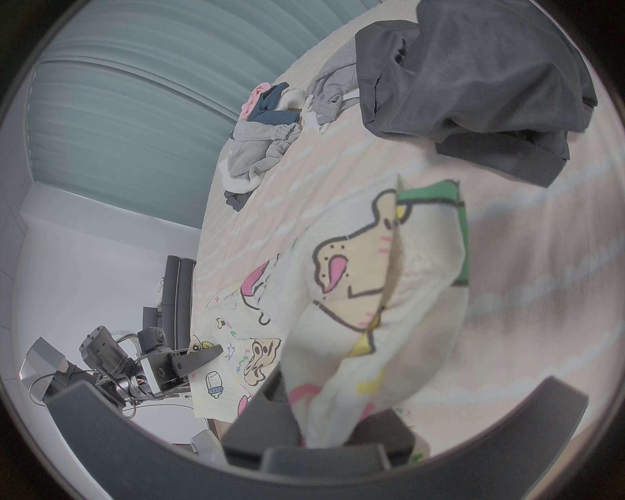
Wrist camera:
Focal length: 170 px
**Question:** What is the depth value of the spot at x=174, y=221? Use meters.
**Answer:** 1.82

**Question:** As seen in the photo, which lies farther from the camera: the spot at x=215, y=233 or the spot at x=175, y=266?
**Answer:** spot at x=175, y=266

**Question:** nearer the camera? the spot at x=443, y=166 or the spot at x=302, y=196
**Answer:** spot at x=443, y=166

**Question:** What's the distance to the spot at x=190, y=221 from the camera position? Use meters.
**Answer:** 1.93

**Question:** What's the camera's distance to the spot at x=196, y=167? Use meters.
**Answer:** 1.31

